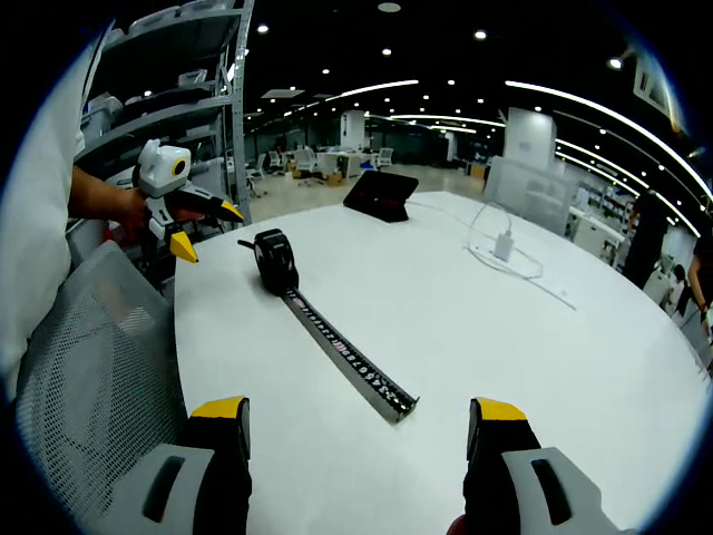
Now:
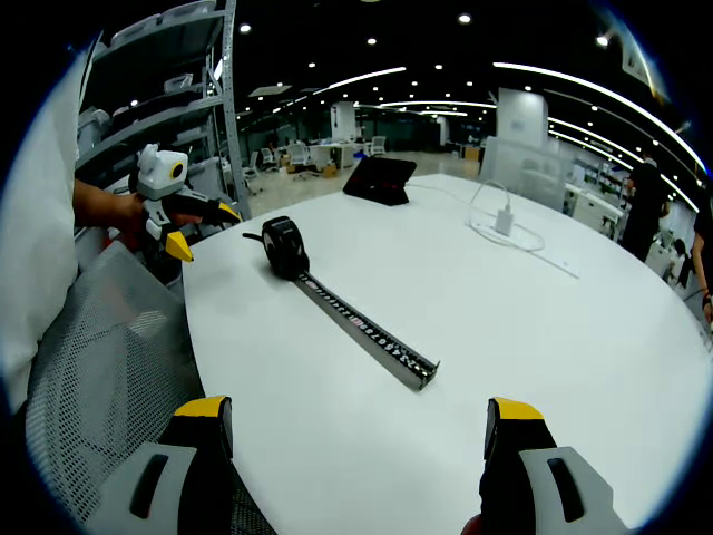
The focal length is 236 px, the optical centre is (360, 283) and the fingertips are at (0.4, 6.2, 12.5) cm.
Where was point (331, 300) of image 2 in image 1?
[316, 321]
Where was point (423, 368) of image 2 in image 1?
[402, 401]
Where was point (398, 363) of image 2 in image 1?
[376, 395]
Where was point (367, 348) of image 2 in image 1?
[347, 375]
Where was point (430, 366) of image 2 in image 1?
[409, 400]
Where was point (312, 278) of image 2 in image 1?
[300, 295]
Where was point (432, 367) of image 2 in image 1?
[411, 401]
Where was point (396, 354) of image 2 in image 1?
[375, 385]
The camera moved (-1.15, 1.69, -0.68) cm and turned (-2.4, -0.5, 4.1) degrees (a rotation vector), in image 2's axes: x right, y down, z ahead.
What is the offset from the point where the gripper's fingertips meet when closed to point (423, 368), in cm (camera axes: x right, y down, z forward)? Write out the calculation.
In image 1: (402, 401)
Lens distortion: too large to triangulate
Depth ≈ 19.9 cm
Right of the camera ≈ 5.7 cm
Down from the camera ≈ 7.6 cm
Offset = (right, down, depth) - fingertips = (5.7, 7.6, 19.9) - (0.4, 6.2, 12.5) = (5.3, 1.4, 7.4) cm
If I closed now, would that point be between the fingertips? no
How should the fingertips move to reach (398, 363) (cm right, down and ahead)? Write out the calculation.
In image 1: (376, 395)
Lens distortion: too large to triangulate
Depth ≈ 20.8 cm
Right of the camera ≈ 3.5 cm
Down from the camera ≈ 7.4 cm
Offset = (right, down, depth) - fingertips = (3.5, 7.4, 20.8) - (0.4, 6.2, 12.5) = (3.1, 1.2, 8.3) cm
If I closed now, would that point be between the fingertips? no
